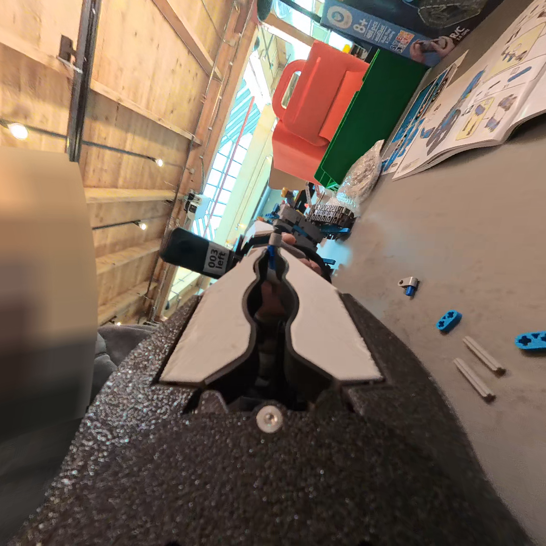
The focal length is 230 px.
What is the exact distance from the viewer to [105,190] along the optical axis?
3.47 m

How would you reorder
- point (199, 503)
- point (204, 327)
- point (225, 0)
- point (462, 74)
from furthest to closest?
point (225, 0), point (462, 74), point (204, 327), point (199, 503)

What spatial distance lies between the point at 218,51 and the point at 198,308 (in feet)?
19.82

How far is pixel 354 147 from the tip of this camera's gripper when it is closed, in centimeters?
47.0

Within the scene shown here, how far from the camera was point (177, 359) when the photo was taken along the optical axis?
69 mm

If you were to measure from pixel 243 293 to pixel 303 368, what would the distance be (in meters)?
0.04

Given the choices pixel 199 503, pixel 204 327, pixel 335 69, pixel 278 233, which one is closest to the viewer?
pixel 199 503

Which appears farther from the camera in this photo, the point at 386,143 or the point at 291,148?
the point at 291,148

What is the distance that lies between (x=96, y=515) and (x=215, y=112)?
6123 mm

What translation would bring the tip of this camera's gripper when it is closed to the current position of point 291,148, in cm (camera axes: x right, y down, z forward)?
(6.0, -38.7, 58.8)

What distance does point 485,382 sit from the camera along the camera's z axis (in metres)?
0.11

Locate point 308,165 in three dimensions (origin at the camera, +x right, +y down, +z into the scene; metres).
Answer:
(0.127, -0.390, 0.829)

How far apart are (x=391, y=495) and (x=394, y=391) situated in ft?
0.08

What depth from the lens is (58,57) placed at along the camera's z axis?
203.1 cm

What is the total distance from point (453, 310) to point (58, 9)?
145.16 inches

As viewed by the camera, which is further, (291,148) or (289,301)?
(291,148)

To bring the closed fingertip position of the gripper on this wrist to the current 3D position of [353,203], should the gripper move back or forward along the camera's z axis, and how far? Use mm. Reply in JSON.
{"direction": "forward", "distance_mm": 273}

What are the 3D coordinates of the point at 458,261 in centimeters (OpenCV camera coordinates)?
(13.2, -0.8, 16.2)

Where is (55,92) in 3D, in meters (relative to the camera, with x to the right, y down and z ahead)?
(-2.231, -1.844, 2.345)

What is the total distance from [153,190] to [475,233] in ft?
17.78

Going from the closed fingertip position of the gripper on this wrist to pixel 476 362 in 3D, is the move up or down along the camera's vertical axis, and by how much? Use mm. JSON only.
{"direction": "down", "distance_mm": 62}

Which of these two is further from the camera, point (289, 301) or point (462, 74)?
point (462, 74)

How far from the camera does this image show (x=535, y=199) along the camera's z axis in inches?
5.16

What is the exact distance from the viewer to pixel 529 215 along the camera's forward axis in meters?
0.13

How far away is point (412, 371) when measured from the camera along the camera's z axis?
6.5 cm

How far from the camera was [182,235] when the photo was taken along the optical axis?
0.27 m

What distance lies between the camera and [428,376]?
6.4 centimetres
